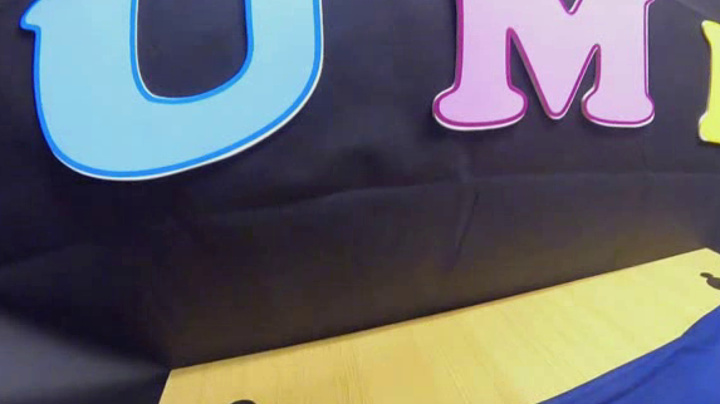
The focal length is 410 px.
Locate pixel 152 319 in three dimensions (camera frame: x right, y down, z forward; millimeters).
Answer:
(-289, 157, 477)

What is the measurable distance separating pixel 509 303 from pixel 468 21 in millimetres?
476

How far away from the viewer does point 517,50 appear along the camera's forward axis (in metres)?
0.414

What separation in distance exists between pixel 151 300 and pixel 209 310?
0.270 feet

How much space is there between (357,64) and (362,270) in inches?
11.33

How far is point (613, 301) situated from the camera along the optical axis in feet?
1.757

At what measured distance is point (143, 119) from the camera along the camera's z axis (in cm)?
36.6

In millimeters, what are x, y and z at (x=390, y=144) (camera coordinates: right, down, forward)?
(31, -73, 444)

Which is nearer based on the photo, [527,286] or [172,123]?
[172,123]

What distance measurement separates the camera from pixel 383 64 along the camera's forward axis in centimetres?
40.8

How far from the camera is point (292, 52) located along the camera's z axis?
0.378 metres

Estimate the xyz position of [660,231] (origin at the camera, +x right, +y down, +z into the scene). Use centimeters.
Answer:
(53.4, 2.6, 58.1)

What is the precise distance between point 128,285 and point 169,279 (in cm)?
5.8

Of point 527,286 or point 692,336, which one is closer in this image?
point 692,336

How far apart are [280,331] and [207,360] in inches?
5.29

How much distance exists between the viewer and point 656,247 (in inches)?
23.51

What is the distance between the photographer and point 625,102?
0.453 m

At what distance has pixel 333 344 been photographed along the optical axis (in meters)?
0.557

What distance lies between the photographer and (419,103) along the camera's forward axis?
43.0cm

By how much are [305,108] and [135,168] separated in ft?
0.623

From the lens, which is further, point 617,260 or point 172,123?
point 617,260
